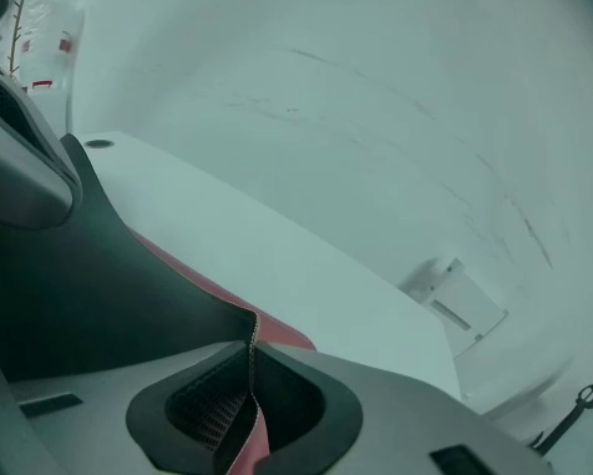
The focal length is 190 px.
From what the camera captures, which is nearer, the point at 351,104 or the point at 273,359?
the point at 273,359

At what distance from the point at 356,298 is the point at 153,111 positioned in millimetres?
696

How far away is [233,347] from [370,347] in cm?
15.8

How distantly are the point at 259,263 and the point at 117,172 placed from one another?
266 millimetres

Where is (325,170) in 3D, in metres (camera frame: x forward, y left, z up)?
(0.418, -0.069, 0.151)

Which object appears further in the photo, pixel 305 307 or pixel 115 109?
pixel 115 109

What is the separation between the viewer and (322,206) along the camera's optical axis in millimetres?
454

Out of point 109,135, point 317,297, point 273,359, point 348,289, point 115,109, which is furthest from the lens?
point 115,109

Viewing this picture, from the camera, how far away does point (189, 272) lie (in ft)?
0.45

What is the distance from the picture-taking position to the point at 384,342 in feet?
0.65

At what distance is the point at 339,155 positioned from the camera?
0.40m

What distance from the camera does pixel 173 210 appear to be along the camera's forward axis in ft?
0.66

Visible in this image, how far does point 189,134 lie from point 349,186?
436 millimetres

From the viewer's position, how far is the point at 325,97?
353mm

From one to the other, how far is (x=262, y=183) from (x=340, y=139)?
0.688 ft

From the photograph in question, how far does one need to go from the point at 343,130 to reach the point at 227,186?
270mm

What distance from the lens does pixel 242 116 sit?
39.2 cm

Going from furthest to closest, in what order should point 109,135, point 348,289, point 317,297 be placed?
point 109,135
point 348,289
point 317,297

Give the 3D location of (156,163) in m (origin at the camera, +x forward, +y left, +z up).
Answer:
(0.272, 0.251, 0.141)

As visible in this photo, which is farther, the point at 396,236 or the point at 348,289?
the point at 396,236

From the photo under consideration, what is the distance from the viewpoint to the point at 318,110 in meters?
0.37

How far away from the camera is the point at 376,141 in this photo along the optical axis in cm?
37.3

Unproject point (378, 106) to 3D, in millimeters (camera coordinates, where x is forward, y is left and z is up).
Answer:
(343, -177, 267)
